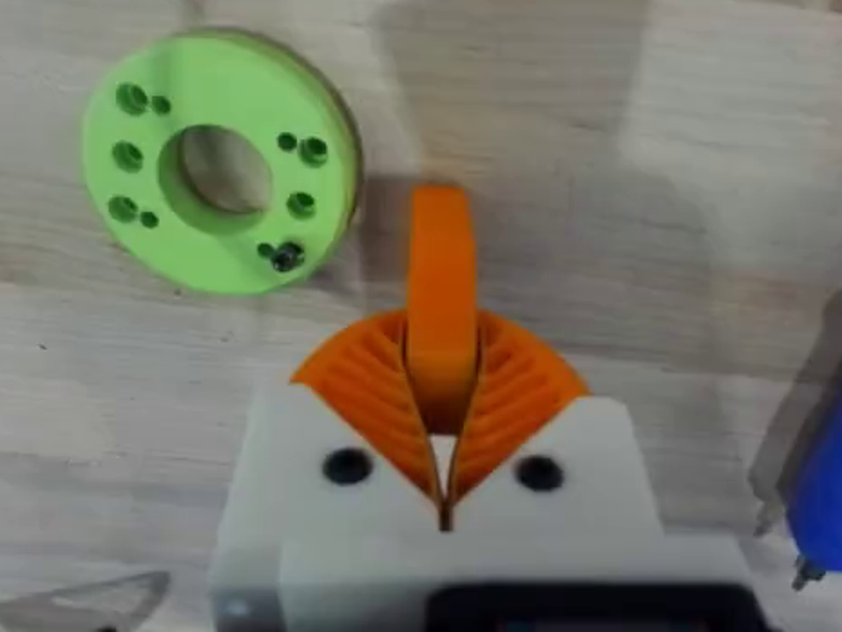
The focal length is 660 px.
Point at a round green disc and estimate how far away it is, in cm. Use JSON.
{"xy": [216, 78], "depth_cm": 20.2}
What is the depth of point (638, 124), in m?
0.226
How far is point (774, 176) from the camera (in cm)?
23.4
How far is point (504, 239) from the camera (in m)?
0.248
